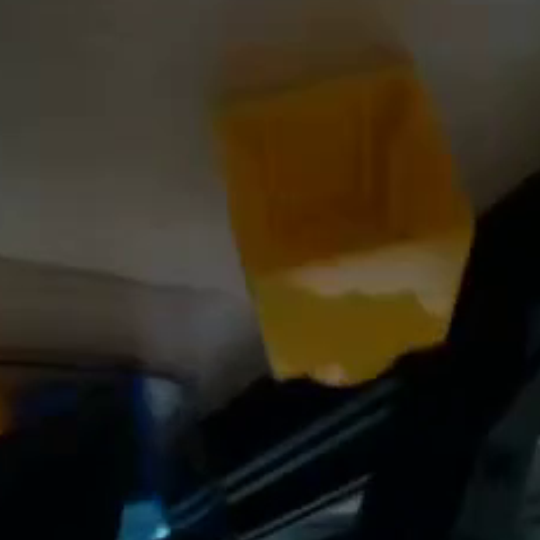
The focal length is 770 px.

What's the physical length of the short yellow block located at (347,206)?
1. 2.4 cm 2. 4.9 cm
2. 4.9 cm
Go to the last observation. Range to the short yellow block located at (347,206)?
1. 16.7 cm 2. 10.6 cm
2. 10.6 cm
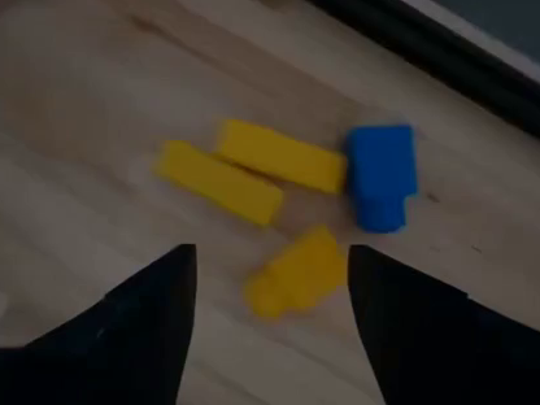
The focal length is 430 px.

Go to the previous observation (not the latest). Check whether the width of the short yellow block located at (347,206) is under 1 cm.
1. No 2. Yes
1. No
